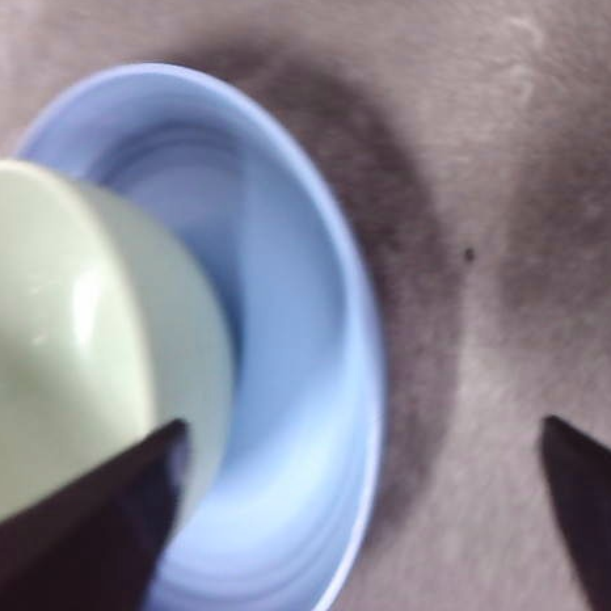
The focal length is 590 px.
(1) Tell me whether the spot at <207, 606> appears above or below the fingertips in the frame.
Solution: below
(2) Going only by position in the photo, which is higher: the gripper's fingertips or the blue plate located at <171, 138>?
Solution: the blue plate located at <171, 138>
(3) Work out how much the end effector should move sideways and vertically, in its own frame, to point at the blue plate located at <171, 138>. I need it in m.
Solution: 0.069 metres to the left, then 0.048 metres up
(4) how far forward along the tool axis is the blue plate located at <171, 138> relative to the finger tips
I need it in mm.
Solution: 114 millimetres
